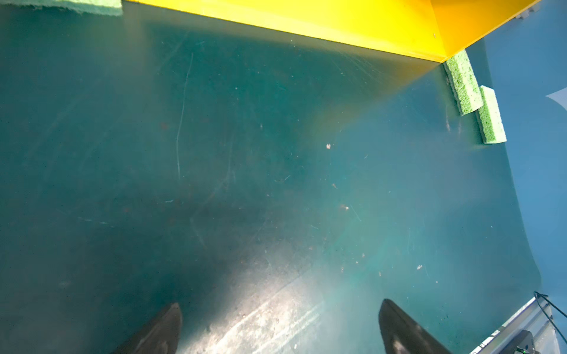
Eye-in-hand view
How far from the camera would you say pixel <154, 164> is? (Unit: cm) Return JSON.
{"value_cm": 12.6}

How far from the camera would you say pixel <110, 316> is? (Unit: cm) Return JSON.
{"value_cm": 10.6}

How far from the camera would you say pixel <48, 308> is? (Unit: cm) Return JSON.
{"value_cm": 9.6}

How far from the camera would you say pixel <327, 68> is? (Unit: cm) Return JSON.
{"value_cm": 21.7}

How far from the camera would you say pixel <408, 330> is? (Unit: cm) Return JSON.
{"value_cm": 7.0}

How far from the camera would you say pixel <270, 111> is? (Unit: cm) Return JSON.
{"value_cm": 17.4}

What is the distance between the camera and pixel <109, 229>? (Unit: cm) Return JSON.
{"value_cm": 11.1}

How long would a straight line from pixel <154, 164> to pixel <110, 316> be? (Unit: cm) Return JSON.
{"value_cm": 8.1}

